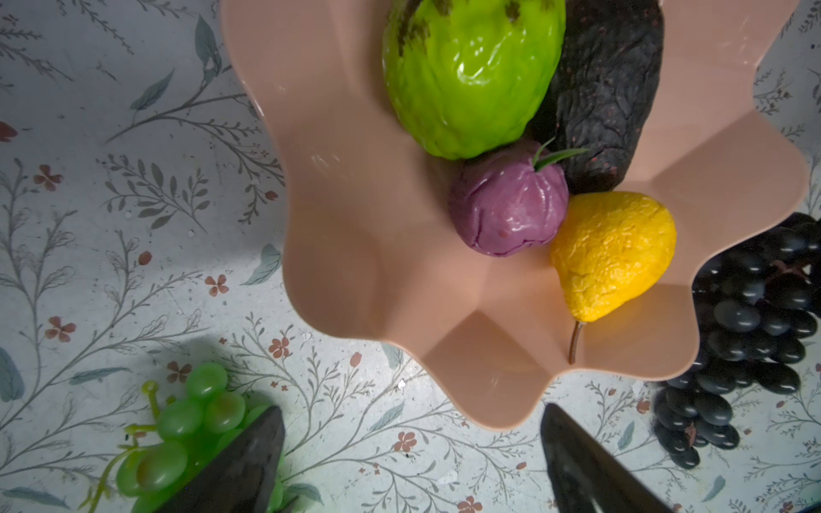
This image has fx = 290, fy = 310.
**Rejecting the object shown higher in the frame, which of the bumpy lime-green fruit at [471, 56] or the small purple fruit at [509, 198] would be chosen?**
the small purple fruit

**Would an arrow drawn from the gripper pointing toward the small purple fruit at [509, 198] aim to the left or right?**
right

